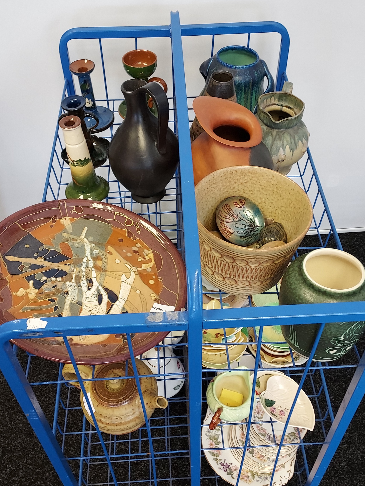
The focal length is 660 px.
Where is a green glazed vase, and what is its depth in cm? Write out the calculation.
Pixel: (283, 127)
Opposite edges: (285, 81), (288, 172)
Span in the image = sqrt((288 - 285)**2 + (172 - 81)**2) = 91 px
True span ~ 18.6 cm
Depth = focal length * true span / span in the image = 660 * 18.6 / 91 = 134.9 cm
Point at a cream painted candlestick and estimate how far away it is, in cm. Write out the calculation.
Pixel: (81, 163)
Opposite edges: (66, 116), (91, 198)
Span in the image = sqrt((91 - 66)**2 + (198 - 116)**2) = 86 px
True span ~ 17.8 cm
Depth = focal length * true span / span in the image = 660 * 17.8 / 86 = 136.6 cm
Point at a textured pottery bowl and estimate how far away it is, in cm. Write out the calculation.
Pixel: (272, 205)
Opposite edges: (233, 294), (264, 168)
Span in the image = sqrt((264 - 233)**2 + (294 - 168)**2) = 130 px
True span ~ 23.8 cm
Depth = focal length * true span / span in the image = 660 * 23.8 / 130 = 120.8 cm
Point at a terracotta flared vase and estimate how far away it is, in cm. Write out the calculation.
Pixel: (226, 138)
Opposite edges: (193, 102), (266, 168)
Span in the image = sqrt((266 - 193)**2 + (168 - 102)**2) = 98 px
True span ~ 18.8 cm
Depth = focal length * true span / span in the image = 660 * 18.8 / 98 = 126.6 cm
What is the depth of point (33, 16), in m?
1.530
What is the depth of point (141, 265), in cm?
130.4
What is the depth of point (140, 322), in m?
0.986
